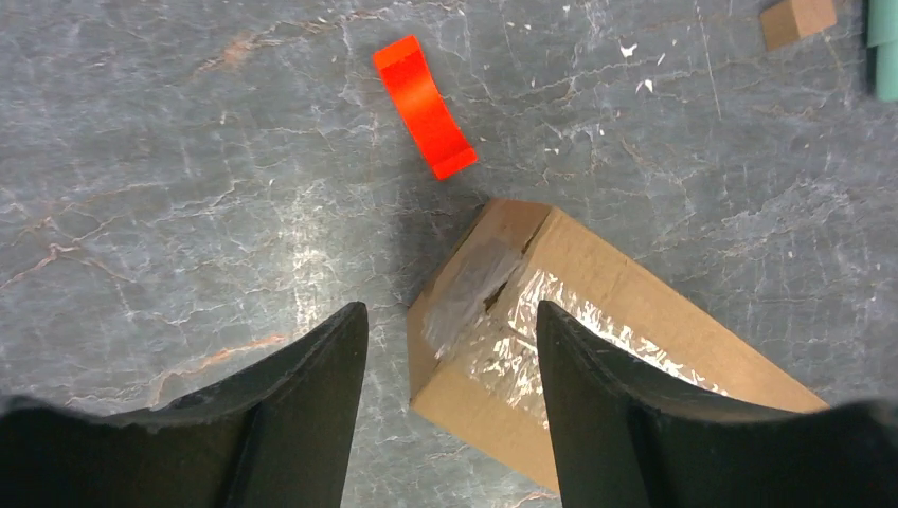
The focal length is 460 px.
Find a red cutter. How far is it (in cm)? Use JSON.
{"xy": [400, 64], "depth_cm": 24.6}
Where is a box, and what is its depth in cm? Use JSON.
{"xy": [528, 258], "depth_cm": 16.9}
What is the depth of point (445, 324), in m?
0.187
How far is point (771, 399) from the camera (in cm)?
19.1
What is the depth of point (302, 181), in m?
0.269
